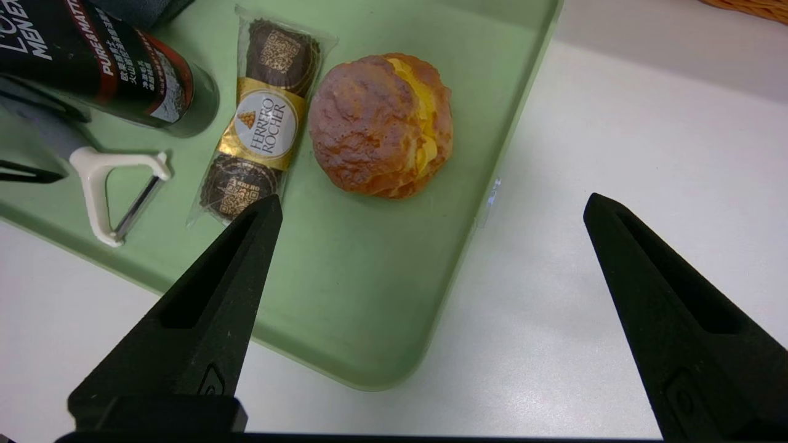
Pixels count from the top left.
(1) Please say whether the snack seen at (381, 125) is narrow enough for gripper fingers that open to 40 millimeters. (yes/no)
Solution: No
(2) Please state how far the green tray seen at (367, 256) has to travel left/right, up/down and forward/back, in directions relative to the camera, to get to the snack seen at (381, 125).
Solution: 10 millimeters right, 64 millimeters up and 55 millimeters back
